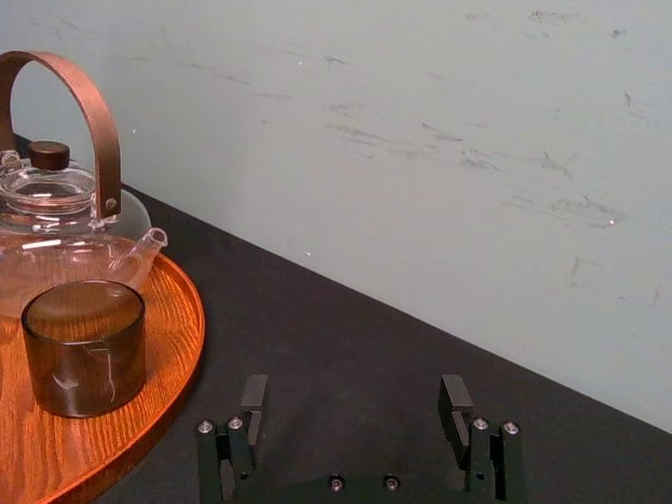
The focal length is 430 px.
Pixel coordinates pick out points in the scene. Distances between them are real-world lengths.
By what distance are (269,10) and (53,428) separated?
1.323 feet

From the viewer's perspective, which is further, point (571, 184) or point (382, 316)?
point (382, 316)

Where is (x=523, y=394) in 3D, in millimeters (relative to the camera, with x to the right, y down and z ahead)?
(164, 125, 366)

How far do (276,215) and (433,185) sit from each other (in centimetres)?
18.9

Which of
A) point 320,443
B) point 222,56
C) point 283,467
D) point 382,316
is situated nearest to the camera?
point 283,467

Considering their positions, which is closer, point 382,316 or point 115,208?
point 115,208

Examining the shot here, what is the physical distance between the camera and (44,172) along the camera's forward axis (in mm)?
322

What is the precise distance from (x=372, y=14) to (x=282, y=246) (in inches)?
10.25

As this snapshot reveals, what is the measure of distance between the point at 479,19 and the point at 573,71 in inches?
3.36

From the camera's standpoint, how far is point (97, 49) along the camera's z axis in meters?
0.558

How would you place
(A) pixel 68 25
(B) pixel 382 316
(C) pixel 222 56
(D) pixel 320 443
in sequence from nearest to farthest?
(D) pixel 320 443 → (B) pixel 382 316 → (C) pixel 222 56 → (A) pixel 68 25

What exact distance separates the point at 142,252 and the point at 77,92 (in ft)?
0.372

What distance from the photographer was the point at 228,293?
16.33 inches

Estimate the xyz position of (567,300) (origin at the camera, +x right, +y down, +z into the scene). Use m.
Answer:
(0.209, 0.044, 0.378)

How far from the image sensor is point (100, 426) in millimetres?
255

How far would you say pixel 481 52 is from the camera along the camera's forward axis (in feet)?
1.154

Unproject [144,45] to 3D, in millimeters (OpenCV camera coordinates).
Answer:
(-234, -251, 520)

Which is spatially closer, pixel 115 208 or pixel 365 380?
pixel 115 208

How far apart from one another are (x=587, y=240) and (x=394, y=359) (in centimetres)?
19.4

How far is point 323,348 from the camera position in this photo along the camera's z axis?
0.369 meters

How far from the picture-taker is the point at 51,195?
1.016 feet

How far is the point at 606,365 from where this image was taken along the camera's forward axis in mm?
379

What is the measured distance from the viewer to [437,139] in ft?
1.276
